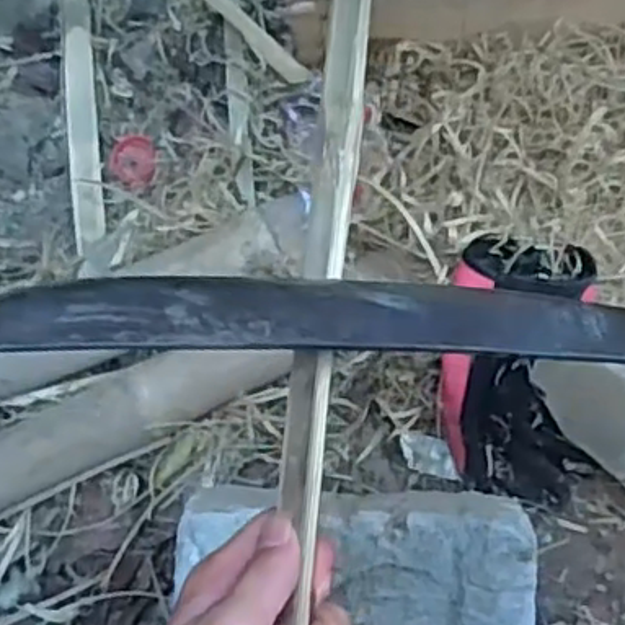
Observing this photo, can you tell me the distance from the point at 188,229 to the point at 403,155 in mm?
147

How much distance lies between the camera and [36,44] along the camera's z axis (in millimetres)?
674

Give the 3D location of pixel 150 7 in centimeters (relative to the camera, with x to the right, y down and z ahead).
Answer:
(-11.2, -21.1, 67.6)

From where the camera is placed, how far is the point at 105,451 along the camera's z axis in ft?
1.931

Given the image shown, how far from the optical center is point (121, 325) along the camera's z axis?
0.339m

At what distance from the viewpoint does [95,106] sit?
0.673 meters

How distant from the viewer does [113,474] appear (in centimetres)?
62.2

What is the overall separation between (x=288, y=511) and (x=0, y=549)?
314 mm

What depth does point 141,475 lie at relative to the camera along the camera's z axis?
62.0 centimetres

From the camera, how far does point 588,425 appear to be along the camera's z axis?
583mm

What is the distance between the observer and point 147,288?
35.9cm

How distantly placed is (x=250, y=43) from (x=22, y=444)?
0.990ft

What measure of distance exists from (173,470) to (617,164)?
341mm

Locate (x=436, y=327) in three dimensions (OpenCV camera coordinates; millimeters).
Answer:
(48, 6, 367)

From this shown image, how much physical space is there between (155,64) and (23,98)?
97 millimetres

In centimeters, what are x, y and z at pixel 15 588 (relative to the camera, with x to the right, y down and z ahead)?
(-19.7, 18.3, 62.1)

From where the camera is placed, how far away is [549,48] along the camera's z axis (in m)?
0.600
